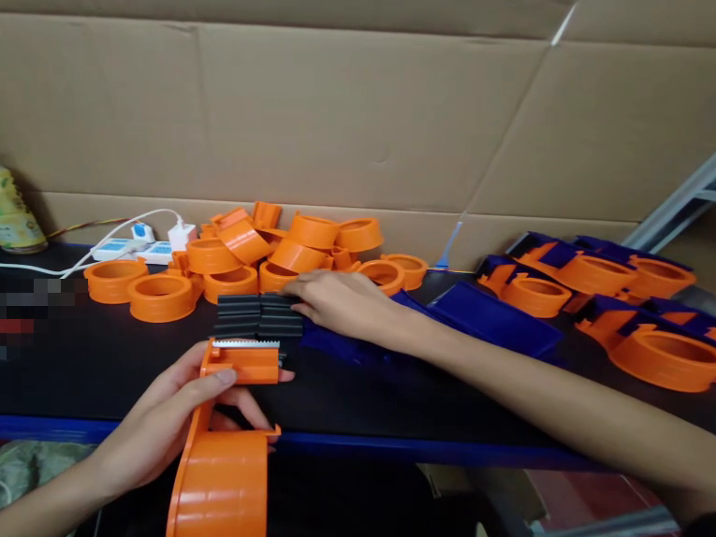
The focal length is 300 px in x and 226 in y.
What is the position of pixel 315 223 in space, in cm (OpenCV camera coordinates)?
(-6.3, -8.8, 43.8)

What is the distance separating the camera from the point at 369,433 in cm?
27.6

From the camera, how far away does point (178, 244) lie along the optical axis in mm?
414

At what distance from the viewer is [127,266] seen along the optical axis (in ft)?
1.13

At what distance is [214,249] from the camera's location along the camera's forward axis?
1.219 feet

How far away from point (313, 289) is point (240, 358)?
0.357 ft

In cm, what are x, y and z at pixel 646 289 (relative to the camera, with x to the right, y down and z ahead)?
(41.4, 4.4, 54.9)

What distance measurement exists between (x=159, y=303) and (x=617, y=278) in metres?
0.62

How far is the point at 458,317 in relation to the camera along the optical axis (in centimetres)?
38.7

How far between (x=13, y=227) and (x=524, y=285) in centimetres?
80.0

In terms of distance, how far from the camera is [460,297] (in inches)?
15.54

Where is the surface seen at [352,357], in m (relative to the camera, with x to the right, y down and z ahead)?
(-0.007, 0.124, 0.320)

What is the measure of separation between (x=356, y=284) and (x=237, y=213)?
28.5 centimetres

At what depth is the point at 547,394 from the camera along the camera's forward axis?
10.15 inches

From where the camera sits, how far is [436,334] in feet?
0.91

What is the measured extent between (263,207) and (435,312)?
0.32 m

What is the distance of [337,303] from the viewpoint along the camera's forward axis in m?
0.29
